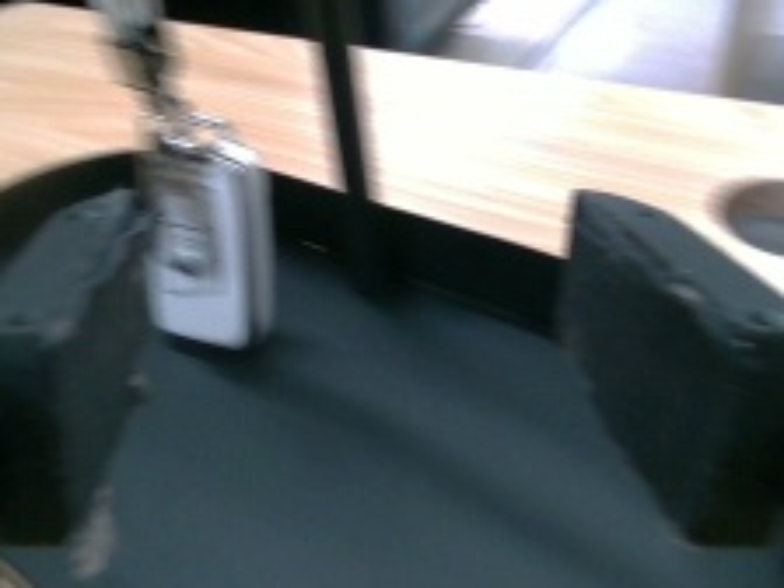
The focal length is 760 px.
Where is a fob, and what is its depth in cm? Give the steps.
Position in the image: (208, 267)
Opposite edges: (201, 116), (215, 343)
Size in pixels = sqrt((215 - 201)^2 + (343 - 116)^2) = 227 px
Real size ≈ 7.2 cm
Depth = focal length * real size / size in pixels = 760 * 7.2 / 227 = 24.1 cm
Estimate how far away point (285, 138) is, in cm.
36.6
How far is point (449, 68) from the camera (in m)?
0.395
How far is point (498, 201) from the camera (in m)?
0.300
